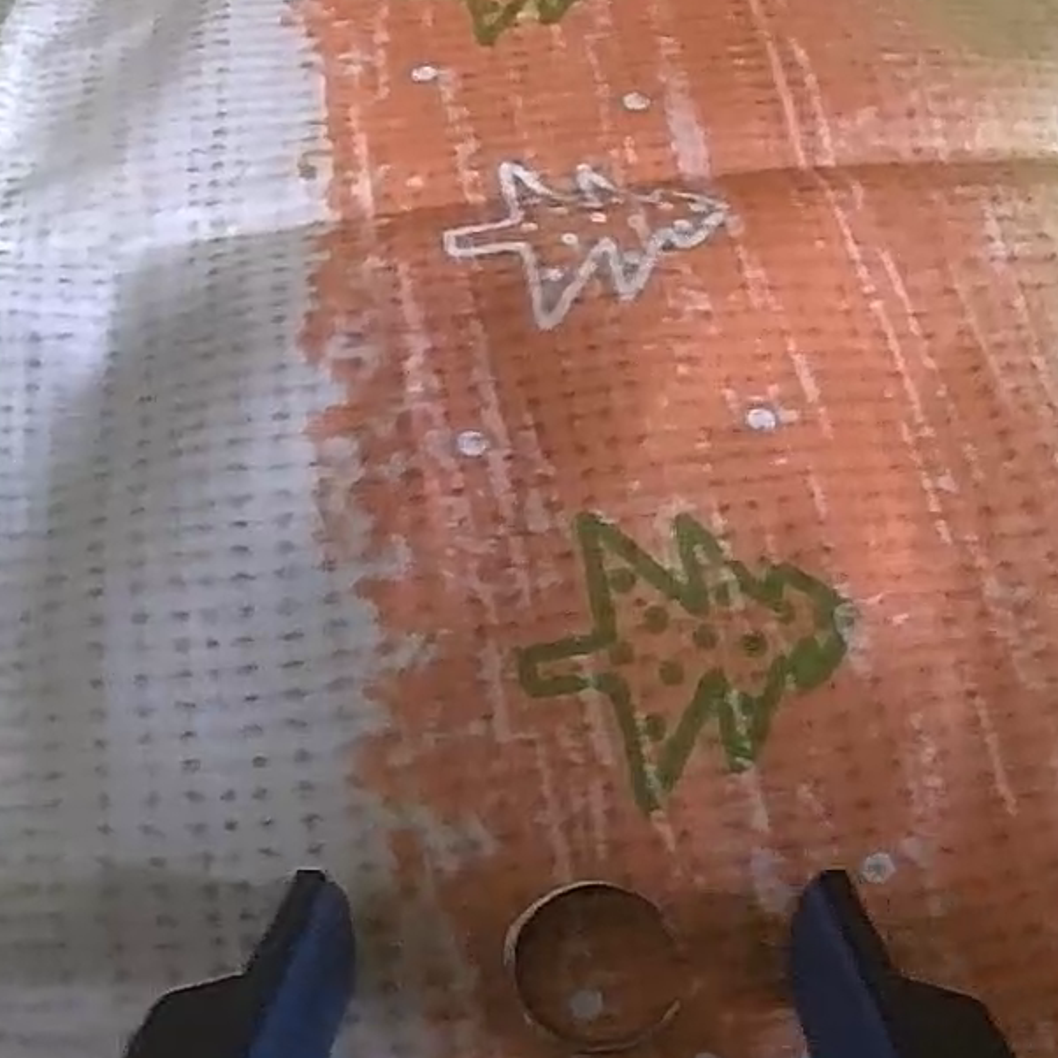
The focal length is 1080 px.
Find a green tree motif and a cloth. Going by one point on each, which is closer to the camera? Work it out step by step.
Green tree motif: pixel (691, 647), depth ≈ 13.4 cm
Cloth: pixel (466, 195), depth ≈ 15.7 cm
Comparison: 13.4 < 15.7
Closer to the camera: green tree motif
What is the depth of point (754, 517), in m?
0.14
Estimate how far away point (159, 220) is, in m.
0.15
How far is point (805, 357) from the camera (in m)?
0.15
